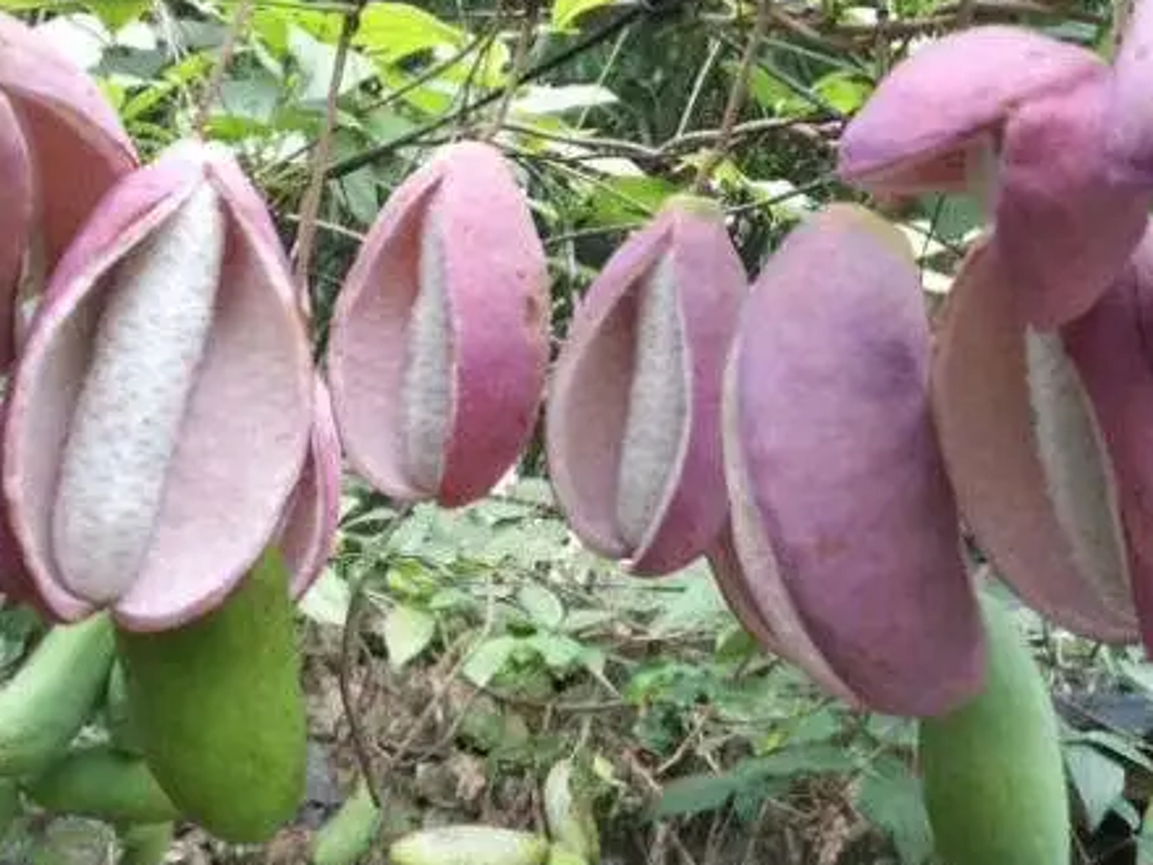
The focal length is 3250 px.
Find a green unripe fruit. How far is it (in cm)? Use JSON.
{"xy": [999, 785], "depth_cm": 75.1}
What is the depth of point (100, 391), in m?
0.647
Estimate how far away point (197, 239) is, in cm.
65.8
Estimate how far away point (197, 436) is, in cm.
65.6
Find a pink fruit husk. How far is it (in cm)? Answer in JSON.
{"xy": [847, 473], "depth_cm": 62.8}
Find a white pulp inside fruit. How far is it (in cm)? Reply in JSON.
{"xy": [137, 399], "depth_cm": 64.6}
